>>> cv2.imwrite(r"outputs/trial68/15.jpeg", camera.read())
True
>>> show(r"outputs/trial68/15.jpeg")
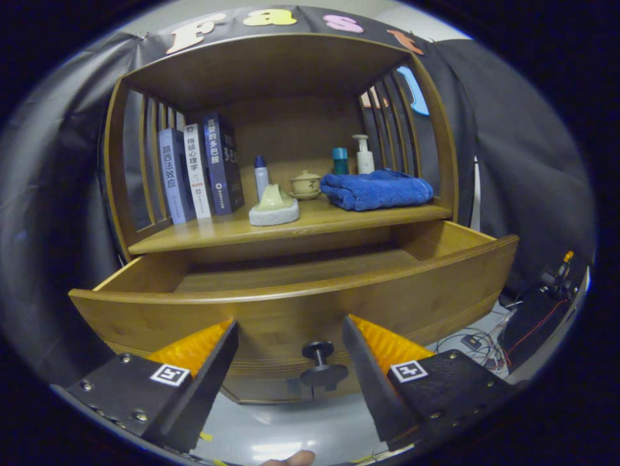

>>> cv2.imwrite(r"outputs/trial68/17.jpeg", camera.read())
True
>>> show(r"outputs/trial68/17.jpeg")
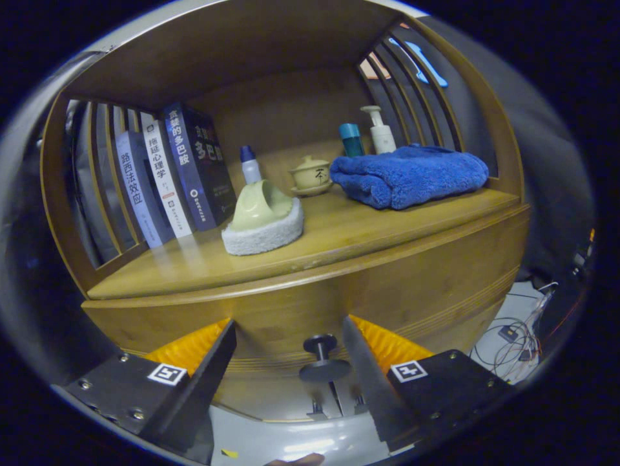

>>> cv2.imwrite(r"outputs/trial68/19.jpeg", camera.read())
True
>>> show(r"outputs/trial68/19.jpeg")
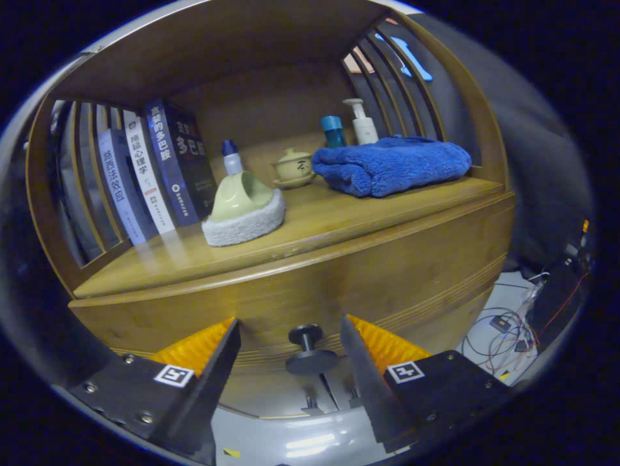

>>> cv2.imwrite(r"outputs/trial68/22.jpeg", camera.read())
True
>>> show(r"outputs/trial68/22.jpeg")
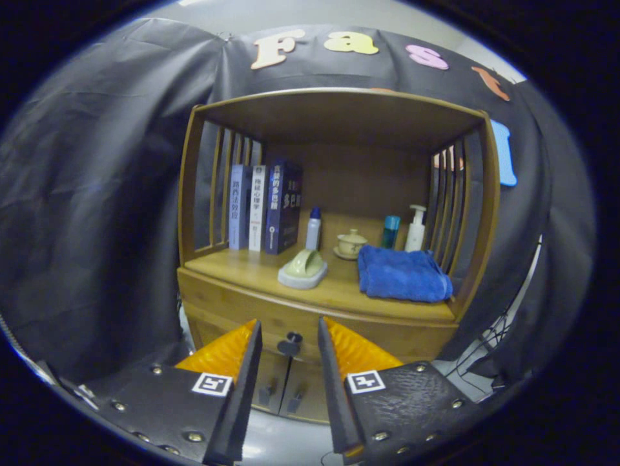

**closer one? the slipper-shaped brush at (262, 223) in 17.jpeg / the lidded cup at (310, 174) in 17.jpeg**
The slipper-shaped brush

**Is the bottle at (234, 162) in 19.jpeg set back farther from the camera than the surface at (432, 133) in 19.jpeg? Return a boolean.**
True

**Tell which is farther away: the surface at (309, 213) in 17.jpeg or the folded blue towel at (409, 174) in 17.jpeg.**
The surface at (309, 213) in 17.jpeg

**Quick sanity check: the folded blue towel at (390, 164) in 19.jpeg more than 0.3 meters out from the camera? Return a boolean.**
False

